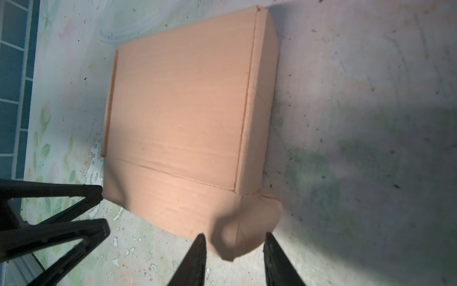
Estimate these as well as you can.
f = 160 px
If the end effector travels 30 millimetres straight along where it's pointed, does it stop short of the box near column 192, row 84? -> Yes.
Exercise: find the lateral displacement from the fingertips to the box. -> 26 millimetres to the left.
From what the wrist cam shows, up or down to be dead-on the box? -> Up.
